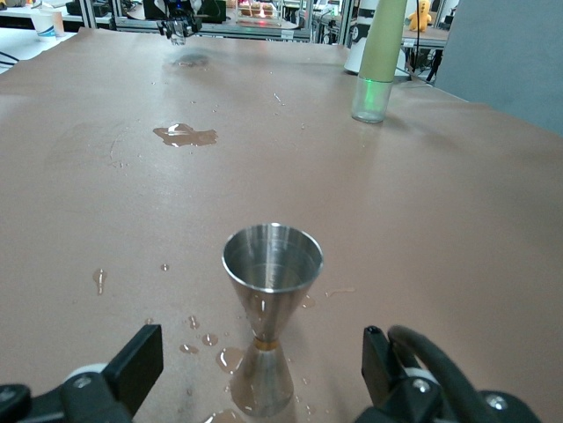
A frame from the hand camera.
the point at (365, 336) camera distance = 144 millimetres
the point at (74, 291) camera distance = 281 millimetres
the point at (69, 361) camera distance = 231 millimetres
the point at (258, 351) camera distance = 200 millimetres
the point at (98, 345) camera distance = 242 millimetres
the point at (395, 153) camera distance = 590 millimetres
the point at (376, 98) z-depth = 694 millimetres
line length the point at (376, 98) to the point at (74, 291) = 626 millimetres
